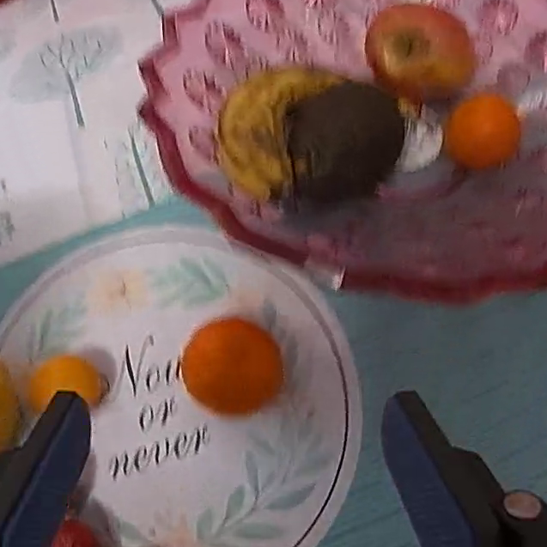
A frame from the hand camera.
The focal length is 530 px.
State whether the red apple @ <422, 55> lies to the right or left of the orange @ <231, 361> as seen in the image.
right
At a 2 cm opening, is the orange @ <231, 361> narrow enough for the gripper fingers? (yes/no)
no
Moving the orange @ <231, 361> toward the red apple: up or down, as seen in the picture?
up
